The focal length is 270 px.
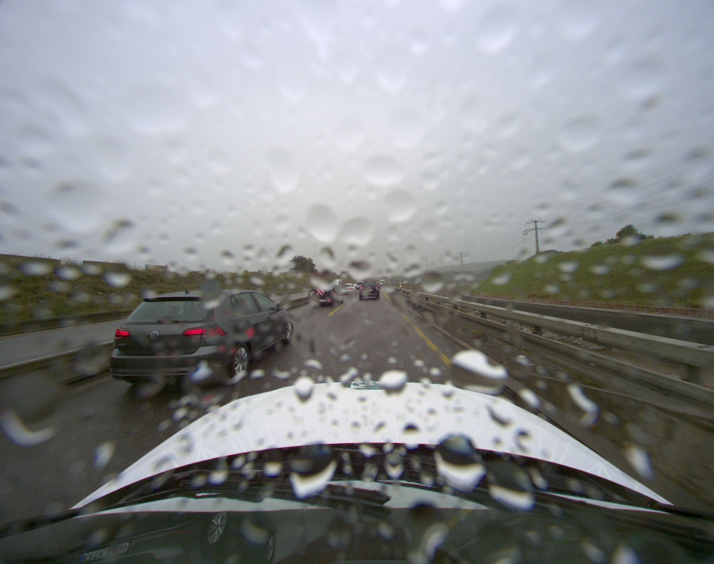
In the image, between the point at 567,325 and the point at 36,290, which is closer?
the point at 567,325

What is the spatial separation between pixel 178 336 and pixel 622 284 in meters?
4.41

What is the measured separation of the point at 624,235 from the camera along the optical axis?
202 centimetres

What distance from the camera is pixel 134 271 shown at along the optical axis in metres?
25.7

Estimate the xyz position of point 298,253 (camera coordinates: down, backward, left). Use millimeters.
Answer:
(-1599, -16297, 3870)

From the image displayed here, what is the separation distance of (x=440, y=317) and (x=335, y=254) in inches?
335

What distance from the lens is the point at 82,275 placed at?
18.9 metres

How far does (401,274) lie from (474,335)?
1347 centimetres

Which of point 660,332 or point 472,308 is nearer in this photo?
point 660,332

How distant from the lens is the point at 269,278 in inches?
2303

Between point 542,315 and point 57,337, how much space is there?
13.1 m

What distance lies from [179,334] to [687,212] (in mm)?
4831

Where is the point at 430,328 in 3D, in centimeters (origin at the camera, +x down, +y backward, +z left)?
(151, -862, -219)

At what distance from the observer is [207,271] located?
131ft

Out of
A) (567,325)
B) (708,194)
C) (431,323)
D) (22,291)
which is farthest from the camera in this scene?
(22,291)

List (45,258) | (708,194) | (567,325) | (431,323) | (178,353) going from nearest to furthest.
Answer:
(708,194) < (178,353) < (567,325) < (431,323) < (45,258)

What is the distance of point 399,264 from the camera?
20212 mm

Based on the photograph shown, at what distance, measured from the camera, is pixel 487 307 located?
591 centimetres

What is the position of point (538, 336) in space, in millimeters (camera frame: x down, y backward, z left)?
(879, -4250, -2816)

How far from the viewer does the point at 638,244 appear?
195 centimetres

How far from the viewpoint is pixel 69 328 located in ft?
34.7

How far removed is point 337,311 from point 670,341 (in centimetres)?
1521

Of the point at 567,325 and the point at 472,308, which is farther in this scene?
the point at 472,308
